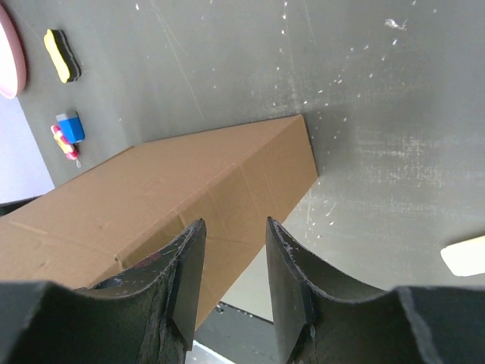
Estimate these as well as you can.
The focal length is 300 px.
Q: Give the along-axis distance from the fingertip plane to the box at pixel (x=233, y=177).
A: 4.5 centimeters.
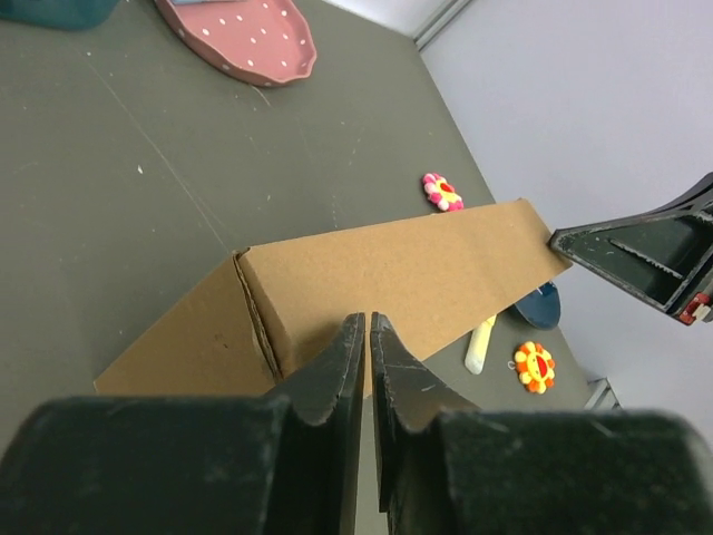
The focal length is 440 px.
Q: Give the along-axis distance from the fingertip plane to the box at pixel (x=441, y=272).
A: 5.1 centimeters.
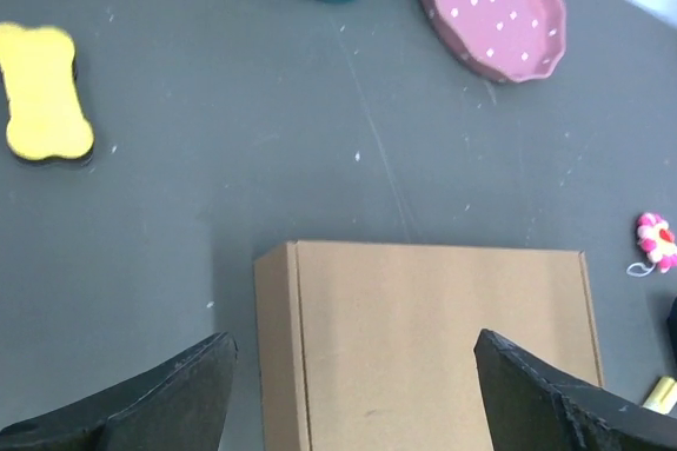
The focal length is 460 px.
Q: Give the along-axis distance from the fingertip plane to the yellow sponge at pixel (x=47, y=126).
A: 13.1 centimeters.
